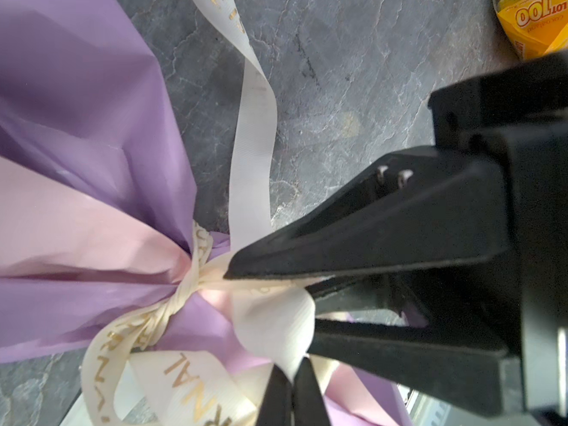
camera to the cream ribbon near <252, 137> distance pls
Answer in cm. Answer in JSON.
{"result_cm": 18.8}
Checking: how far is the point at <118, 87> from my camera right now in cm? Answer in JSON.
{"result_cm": 10.0}
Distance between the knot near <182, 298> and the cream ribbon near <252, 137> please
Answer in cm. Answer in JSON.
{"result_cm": 10.6}
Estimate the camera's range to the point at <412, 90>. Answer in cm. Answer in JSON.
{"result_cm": 27.2}
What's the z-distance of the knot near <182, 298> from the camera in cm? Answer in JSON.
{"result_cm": 12.1}
